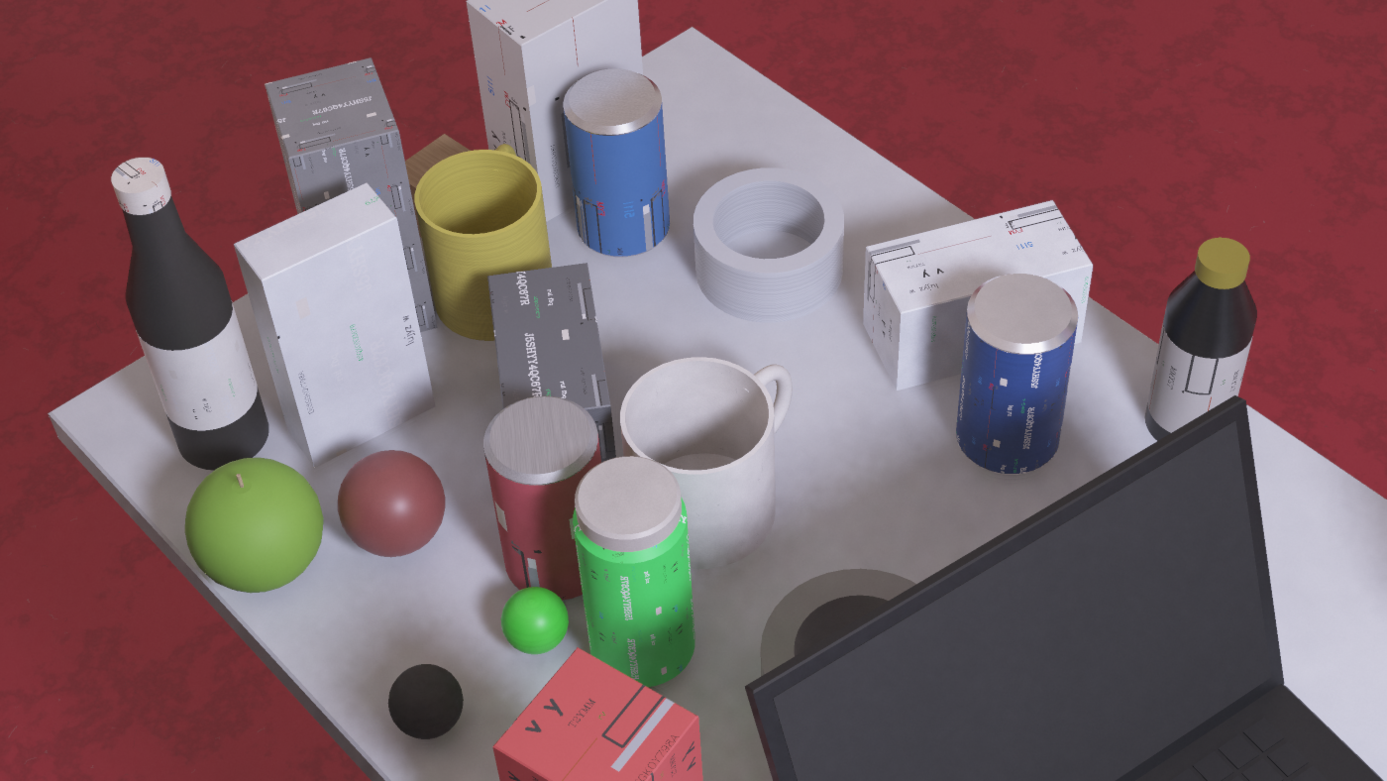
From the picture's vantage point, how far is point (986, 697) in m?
1.05

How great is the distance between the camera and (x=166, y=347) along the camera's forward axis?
1234mm

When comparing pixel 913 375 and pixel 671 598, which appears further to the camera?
pixel 913 375

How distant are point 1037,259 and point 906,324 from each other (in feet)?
0.32

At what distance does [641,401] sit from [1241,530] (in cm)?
36.3

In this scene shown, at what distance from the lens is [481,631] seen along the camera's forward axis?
123.1cm

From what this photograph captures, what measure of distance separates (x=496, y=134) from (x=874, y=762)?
0.60 meters

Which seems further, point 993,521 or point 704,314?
point 704,314

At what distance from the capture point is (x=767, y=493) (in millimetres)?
1239

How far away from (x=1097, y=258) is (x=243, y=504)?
5.354 ft

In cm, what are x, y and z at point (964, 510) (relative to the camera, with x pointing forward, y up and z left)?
(127.7, -7.5, -16.9)

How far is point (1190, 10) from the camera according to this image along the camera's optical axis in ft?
9.64

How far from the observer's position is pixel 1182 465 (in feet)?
3.51

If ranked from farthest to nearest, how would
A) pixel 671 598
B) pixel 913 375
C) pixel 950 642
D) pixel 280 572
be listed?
pixel 913 375, pixel 280 572, pixel 671 598, pixel 950 642

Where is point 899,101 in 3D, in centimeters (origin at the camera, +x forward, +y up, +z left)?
(283.3, 40.0, -28.5)

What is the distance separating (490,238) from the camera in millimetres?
1316

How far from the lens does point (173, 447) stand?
4.384 ft
